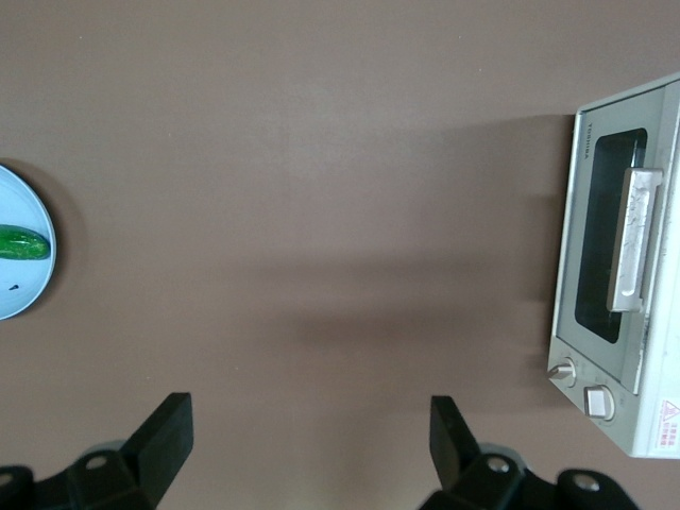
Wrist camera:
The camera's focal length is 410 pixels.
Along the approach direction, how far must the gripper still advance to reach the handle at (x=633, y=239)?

Roughly 228 millimeters ahead of the tips.

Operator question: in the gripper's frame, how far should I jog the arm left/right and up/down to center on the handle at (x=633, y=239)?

Shift 275 millimeters to the right and 40 millimeters up.

